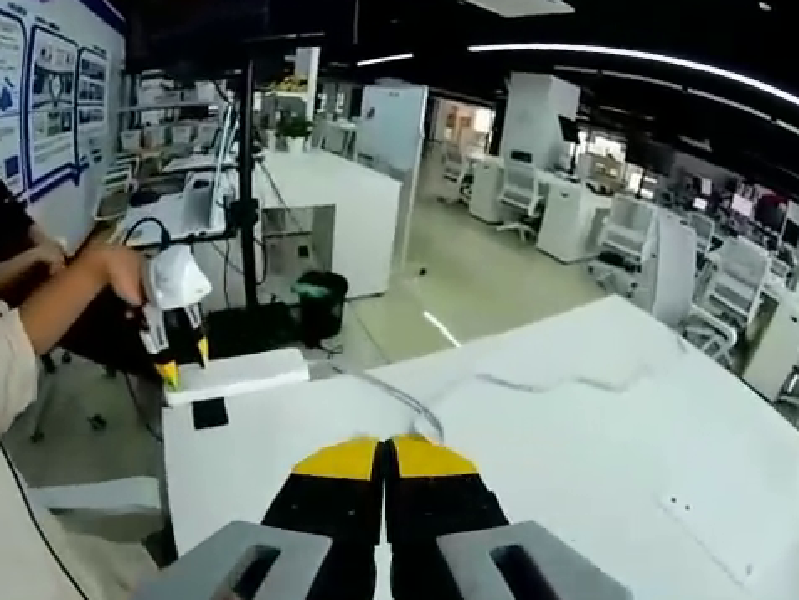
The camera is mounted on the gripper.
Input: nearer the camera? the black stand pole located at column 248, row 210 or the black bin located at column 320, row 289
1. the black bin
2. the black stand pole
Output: 2. the black stand pole
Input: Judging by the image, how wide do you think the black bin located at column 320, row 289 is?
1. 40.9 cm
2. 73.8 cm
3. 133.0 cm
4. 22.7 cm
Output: 4. 22.7 cm
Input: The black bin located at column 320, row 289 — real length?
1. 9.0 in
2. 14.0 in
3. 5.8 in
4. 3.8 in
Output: 2. 14.0 in
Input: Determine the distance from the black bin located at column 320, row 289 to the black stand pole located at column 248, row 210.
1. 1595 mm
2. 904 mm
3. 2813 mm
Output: 2. 904 mm
